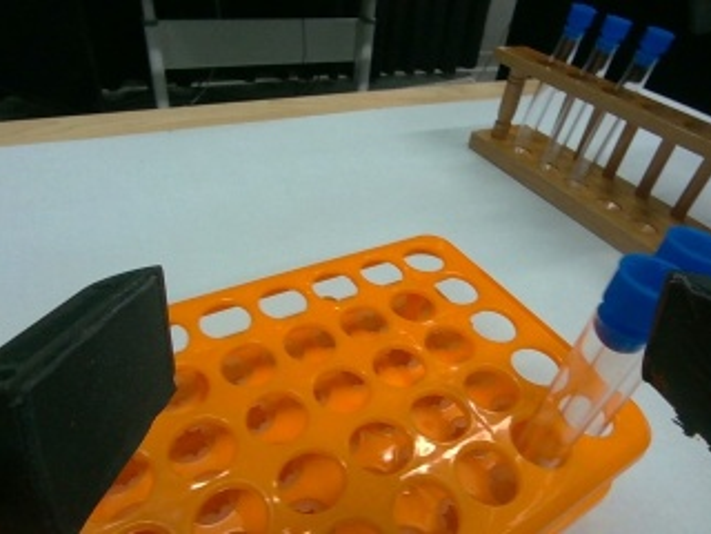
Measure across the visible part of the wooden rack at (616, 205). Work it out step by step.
True span ≈ 9.0 cm
Edges: (616, 245), (672, 110)
Span in the image = √((672 - 616)² + (245 - 110)²) = 146 px
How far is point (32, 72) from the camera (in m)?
1.520
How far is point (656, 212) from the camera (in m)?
0.346
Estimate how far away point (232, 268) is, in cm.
27.2
